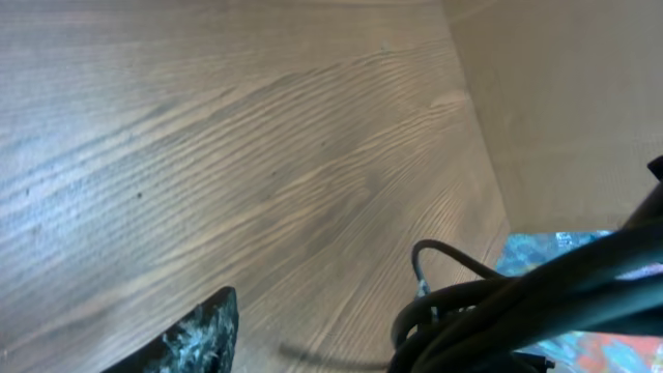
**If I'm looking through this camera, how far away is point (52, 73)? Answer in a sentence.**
Its depth is about 0.245 m.

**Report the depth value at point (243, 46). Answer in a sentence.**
The camera is 0.374 m from point (243, 46).

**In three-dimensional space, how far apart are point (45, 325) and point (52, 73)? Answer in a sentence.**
I get 0.178 m.

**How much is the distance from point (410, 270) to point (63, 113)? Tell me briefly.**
About 0.482 m apart.

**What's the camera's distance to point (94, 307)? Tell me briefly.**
Depth: 0.241 m.

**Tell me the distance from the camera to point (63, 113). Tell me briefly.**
Approximately 0.245 m.

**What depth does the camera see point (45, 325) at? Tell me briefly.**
Roughly 0.221 m.

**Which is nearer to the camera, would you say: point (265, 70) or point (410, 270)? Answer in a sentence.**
The closer one is point (265, 70).

